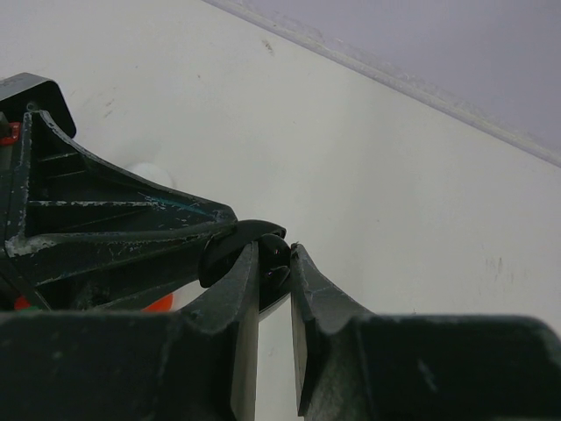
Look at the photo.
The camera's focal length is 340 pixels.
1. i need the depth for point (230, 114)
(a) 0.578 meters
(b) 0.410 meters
(b)
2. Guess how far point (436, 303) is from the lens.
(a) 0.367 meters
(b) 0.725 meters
(a)
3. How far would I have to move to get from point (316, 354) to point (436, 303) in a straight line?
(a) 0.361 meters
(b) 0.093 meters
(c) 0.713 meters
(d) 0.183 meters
(a)
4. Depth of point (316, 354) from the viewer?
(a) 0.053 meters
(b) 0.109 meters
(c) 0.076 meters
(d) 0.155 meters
(a)
